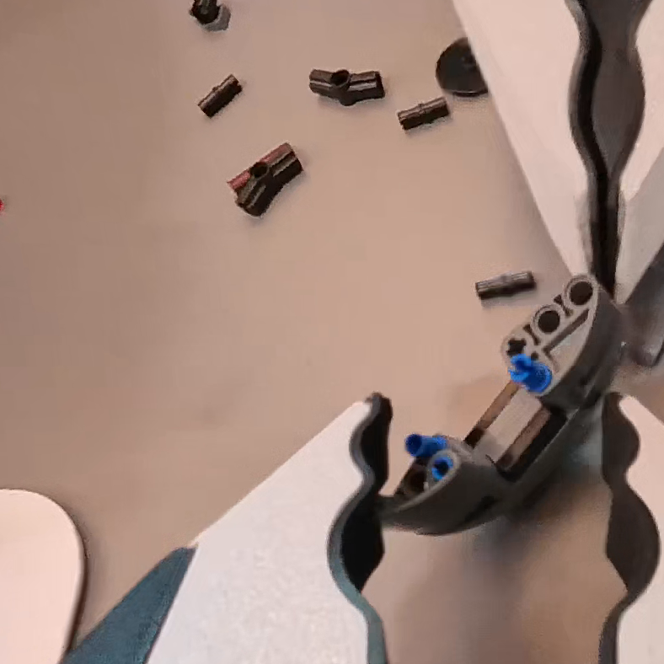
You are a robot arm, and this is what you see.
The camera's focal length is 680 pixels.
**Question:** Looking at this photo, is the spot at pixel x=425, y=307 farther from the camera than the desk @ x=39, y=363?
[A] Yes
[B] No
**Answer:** B

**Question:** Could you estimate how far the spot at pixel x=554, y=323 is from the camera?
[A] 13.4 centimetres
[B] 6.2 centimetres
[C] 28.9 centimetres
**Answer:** A

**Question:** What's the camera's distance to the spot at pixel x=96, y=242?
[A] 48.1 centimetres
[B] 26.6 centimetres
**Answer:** B

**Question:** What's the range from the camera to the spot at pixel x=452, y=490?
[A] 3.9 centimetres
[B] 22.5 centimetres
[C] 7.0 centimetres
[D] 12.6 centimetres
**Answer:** D

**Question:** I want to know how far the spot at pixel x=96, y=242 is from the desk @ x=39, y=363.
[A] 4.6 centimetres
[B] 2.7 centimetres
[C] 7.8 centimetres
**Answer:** A

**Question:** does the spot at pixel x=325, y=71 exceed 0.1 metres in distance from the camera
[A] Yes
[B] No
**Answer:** A

